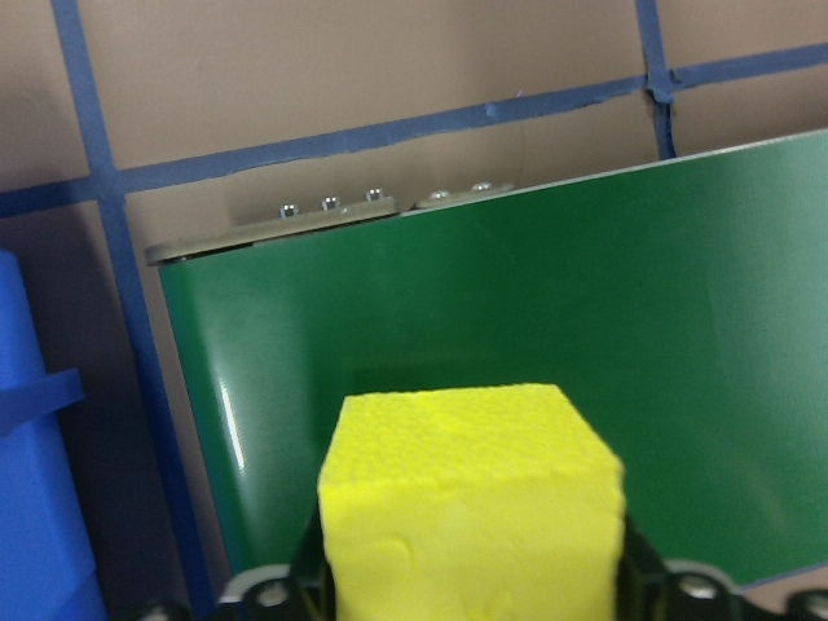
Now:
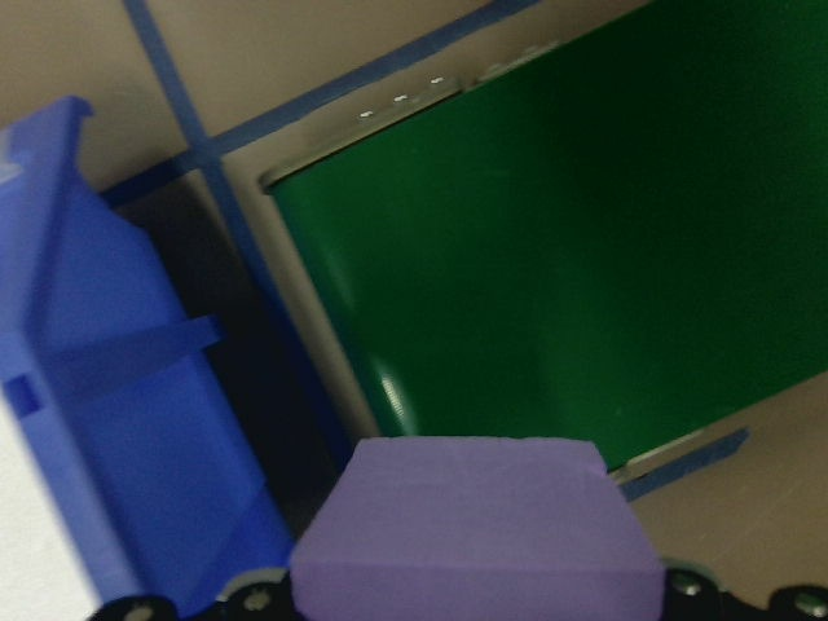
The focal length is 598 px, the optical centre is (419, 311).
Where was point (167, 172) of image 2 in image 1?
[57, 196]
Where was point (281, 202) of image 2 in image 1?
[164, 284]
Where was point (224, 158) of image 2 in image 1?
[128, 196]
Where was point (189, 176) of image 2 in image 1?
[82, 206]
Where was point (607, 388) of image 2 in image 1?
hidden
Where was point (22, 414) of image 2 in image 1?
out of view
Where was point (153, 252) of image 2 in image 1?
[14, 284]
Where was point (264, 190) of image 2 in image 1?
[150, 263]
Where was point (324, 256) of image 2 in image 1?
[199, 357]
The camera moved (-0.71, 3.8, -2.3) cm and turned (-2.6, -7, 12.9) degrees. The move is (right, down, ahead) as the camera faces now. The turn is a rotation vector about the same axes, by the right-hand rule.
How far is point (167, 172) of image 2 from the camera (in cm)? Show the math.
Same point in image 1: (57, 196)
Lens distortion: small
Corrected for the turn = (57, 196) rotated by (2.6, 7, -12.9) degrees = (130, 248)
Parallax in y = 248 - 172 = 76 px
Pixels from centre = 248 - 311 = -63 px
Depth = (focal length · move down - pixels from centre · move ahead) / parallax = (598 · 3.8 - (-63) · (-2.3)) / 76 = (2272.4 - 144.9) / 76 = 2127.5 / 76 = 28.0 cm
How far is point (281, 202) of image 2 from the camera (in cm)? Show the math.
Same point in image 1: (164, 284)
Lens distortion: small
Corrected for the turn = (164, 284) rotated by (2.6, 7, -12.9) degrees = (243, 306)
Parallax in y = 306 - 202 = 104 px
Pixels from centre = 306 - 311 = -5 px
Depth = (focal length · move down - pixels from centre · move ahead) / parallax = (598 · 3.8 - (-5) · (-2.3)) / 104 = (2272.4 - 11.5) / 104 = 2260.9 / 104 = 21.7 cm
